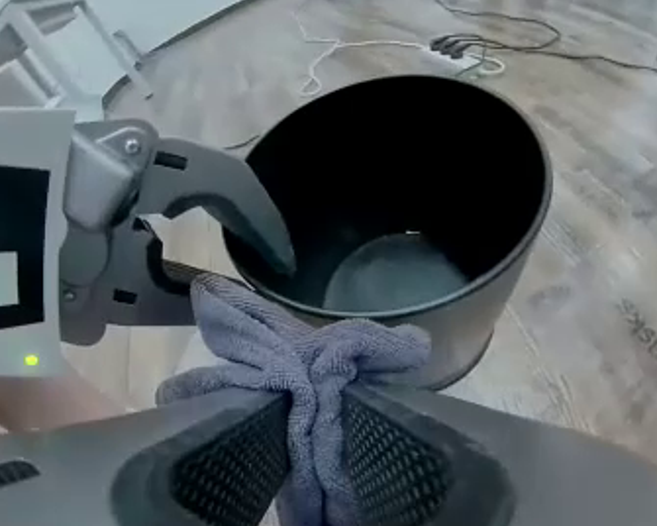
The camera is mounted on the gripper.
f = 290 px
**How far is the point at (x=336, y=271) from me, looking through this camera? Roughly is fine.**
0.28 m.

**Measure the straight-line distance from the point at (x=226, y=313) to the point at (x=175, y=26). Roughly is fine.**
3.80 m.

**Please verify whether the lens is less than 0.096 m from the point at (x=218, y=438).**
Yes.

